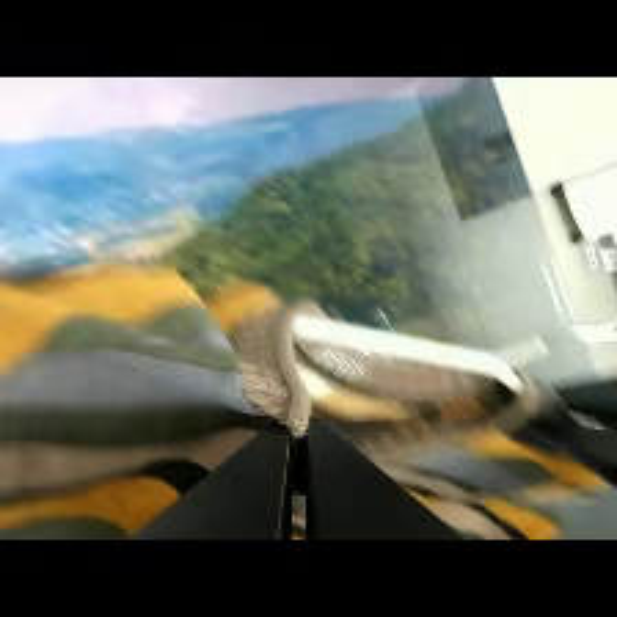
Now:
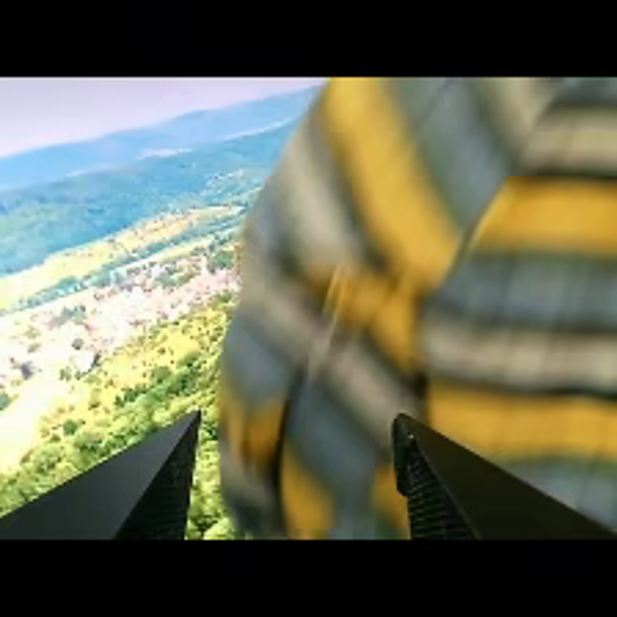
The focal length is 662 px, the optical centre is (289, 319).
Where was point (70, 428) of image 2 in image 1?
out of view
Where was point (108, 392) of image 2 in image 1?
out of view
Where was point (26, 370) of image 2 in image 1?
out of view
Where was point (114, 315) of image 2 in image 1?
out of view
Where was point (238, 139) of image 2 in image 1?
out of view
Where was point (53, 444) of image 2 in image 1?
out of view
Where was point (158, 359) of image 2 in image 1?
out of view
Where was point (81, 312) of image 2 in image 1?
out of view
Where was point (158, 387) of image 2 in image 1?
out of view
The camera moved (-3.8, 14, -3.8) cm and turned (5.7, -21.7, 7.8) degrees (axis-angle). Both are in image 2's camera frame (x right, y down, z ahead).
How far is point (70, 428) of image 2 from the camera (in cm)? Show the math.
Match in image 1: out of view, so can't triangulate
Depth ≈ 43.1 cm
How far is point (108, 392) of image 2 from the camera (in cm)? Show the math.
Match in image 1: out of view, so can't triangulate
Depth ≈ 44.6 cm
